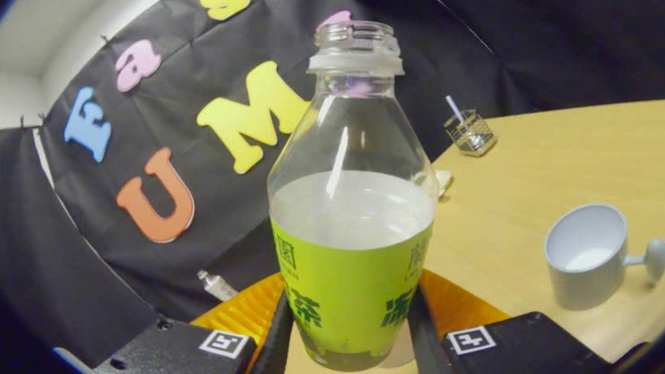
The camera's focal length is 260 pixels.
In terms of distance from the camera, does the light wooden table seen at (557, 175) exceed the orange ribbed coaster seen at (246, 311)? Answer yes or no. Yes.
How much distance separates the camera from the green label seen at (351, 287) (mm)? Estimated at 87 millimeters.
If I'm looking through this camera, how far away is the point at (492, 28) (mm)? Depth: 683 millimeters.
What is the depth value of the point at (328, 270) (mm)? Looks like 85 millimeters.
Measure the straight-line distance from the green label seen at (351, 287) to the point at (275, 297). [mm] About 50 millimeters.
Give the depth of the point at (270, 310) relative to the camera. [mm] I'd estimate 104 millimeters.
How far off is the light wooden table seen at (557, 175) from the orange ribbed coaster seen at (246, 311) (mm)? I get 463 millimeters.
